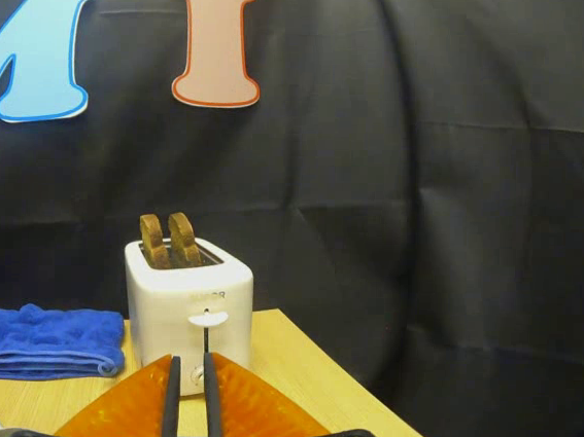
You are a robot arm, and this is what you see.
<question>What distance is the surface at (10, 341) from the camera at? Give it in cm.</question>
<answer>27.4</answer>
<question>What distance is the surface at (346, 268) from the camera at? Give it in cm.</question>
<answer>58.6</answer>
<question>What distance is the surface at (159, 330) from the camera at? Give it in cm.</question>
<answer>28.1</answer>
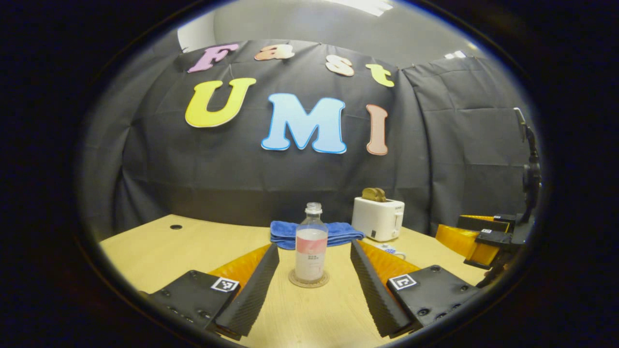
<question>What distance is the surface at (199, 100) from the camera at? Give it in cm.</question>
<answer>55.3</answer>
<question>What distance is the surface at (420, 182) from the camera at? Give it in cm.</question>
<answer>78.4</answer>
<question>What distance is the surface at (417, 136) from the camera at? Give it in cm.</question>
<answer>79.5</answer>
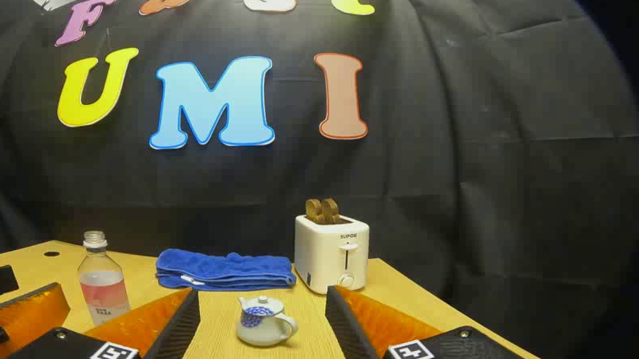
<question>What distance is the surface at (53, 139) from the camera at? Give it in cm.</question>
<answer>46.1</answer>
<question>What distance is the surface at (242, 51) from the camera at? Give it in cm.</question>
<answer>67.7</answer>
<question>What distance is the surface at (276, 260) from the camera at? Give it in cm.</question>
<answer>64.4</answer>
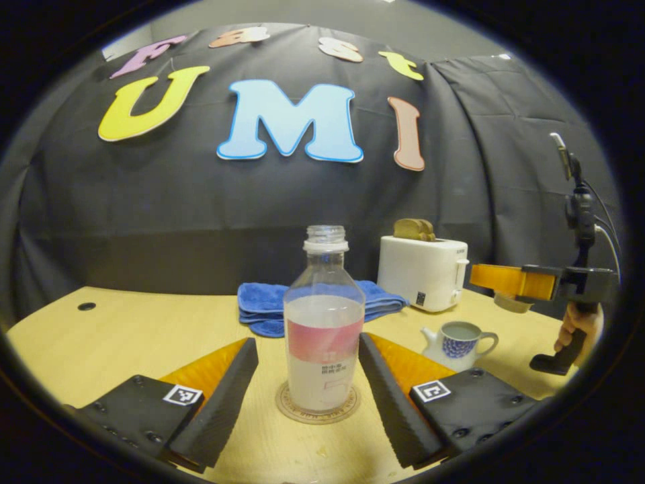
<question>What distance is the surface at (379, 372) from the camera at? Give it in cm.</question>
<answer>9.1</answer>
<question>What distance is the surface at (475, 247) from the camera at? Give it in cm.</question>
<answer>69.8</answer>
<question>What distance is the surface at (329, 160) from the camera at? Give it in cm.</question>
<answer>51.1</answer>
